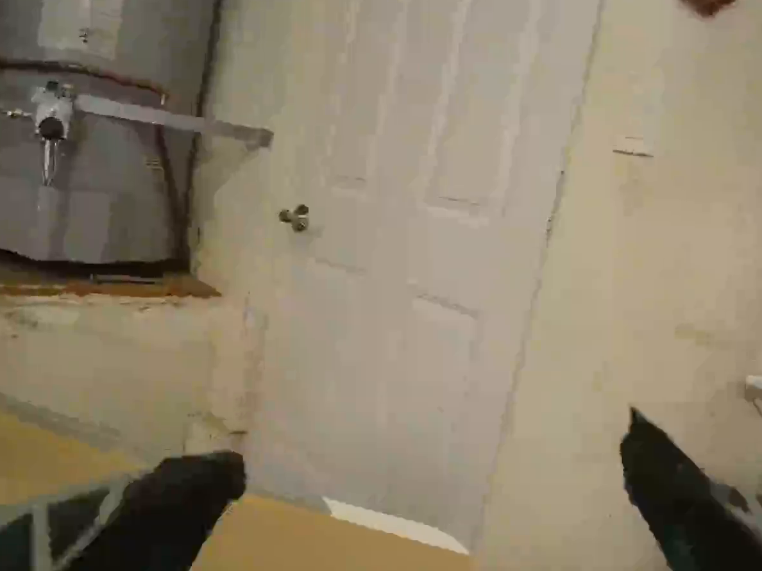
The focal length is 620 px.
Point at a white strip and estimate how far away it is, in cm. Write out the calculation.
Location: (355, 514)
Edges: (328, 506), (461, 544)
Span in pixels = sqrt((461 - 328)^2 + (544 - 506)^2) = 138 px
Physical span: about 10.5 cm
Distance = focal length * physical span / span in pixels = 620 * 10.5 / 138 = 47.2 cm
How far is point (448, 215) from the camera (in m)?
1.29
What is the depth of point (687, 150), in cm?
92.8
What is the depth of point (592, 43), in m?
1.07
